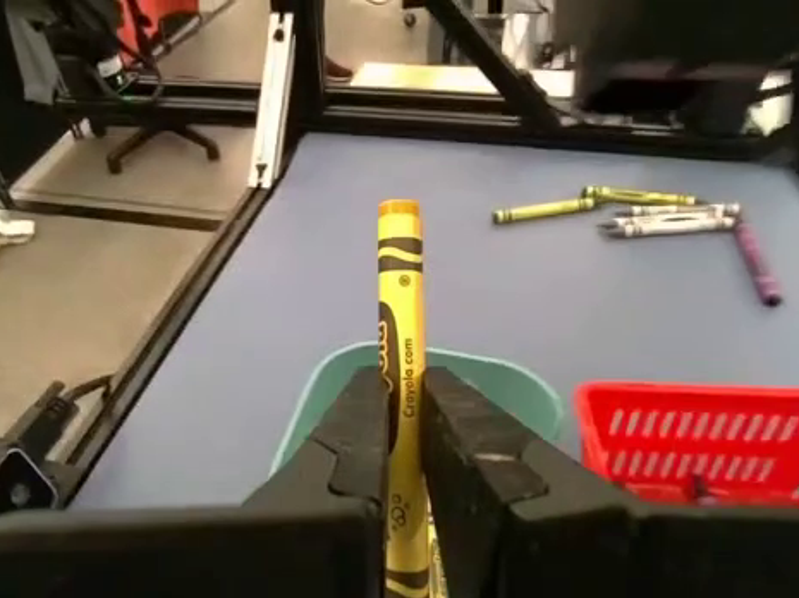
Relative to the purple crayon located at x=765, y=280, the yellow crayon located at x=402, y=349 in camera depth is closer.
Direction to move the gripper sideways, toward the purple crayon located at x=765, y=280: right.
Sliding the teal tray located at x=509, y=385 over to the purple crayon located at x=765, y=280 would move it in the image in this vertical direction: up.
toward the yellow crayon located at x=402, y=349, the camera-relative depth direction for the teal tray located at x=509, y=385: closer
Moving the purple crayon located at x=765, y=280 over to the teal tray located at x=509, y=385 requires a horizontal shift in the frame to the left.
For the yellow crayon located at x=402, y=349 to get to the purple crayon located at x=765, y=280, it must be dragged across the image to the right.
